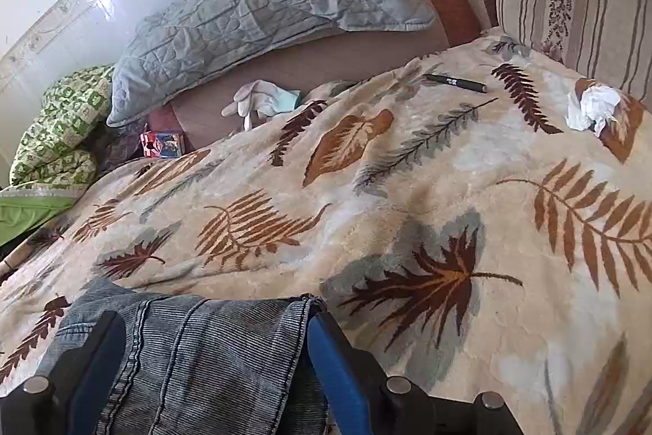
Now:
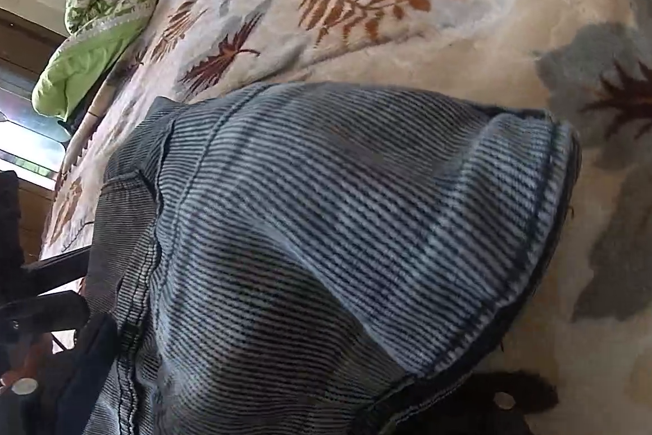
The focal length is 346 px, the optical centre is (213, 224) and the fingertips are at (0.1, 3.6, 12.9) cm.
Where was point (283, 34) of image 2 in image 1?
[184, 252]
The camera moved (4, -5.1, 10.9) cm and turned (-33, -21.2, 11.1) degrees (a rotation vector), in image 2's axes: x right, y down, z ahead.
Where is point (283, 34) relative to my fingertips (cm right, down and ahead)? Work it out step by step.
Same point in image 1: (184, 252)
Lens distortion: too large to triangulate
Estimated depth ≈ 23.5 cm
Right of the camera ≈ 5.4 cm
Down from the camera ≈ -14.7 cm
From the fingertips = (right, down, depth) - fingertips = (5.4, -14.7, 23.5) - (0.1, 3.6, 12.9) = (5.3, -18.3, 10.6) cm
Between the fingers? no
